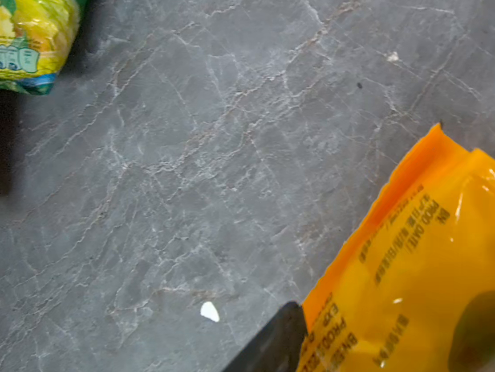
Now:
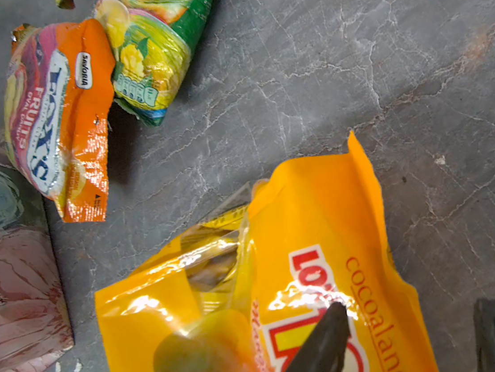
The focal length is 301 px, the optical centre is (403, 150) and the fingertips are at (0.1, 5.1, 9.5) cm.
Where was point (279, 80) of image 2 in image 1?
[200, 22]
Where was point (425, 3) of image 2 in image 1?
out of view
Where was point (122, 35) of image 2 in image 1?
out of view
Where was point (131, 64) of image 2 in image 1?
out of view
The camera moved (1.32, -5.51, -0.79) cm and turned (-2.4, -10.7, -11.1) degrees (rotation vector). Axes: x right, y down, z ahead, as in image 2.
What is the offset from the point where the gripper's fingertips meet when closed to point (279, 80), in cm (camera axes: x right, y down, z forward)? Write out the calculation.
Same point in image 1: (200, 22)
Lens distortion: small
With the camera's turn undone = (200, 22) rotated by (2.4, 10.7, 11.1) degrees = (296, -10)
Parallax in y = -10 - 80 = -90 px
Pixels from centre = -10 - 150 = -160 px
Depth = (focal length * move down - pixels from centre * move ahead) / parallax = (301 * (-5.51) - (-160) * (-0.79)) / (-90) = (-1658.51 - 126.4) / (-90) = -1784.91 / (-90) = 19.8 cm
Right of the camera ~ -8.2 cm
Down from the camera ~ -4.3 cm
From the fingertips = (right, down, depth) - fingertips = (-8.2, -4.3, 19.8) - (0.1, 5.1, 9.5) = (-8.3, -9.4, 10.3) cm
Between the fingers? no
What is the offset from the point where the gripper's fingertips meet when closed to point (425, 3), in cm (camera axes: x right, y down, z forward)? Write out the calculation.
Same point in image 1: out of view, so can't triangulate
Depth ~ 17.3 cm
Right of the camera ~ 1.3 cm
Down from the camera ~ -7.8 cm
From the fingertips = (right, down, depth) - fingertips = (1.3, -7.8, 17.3) - (0.1, 5.1, 9.5) = (1.2, -12.9, 7.8) cm
Between the fingers? no
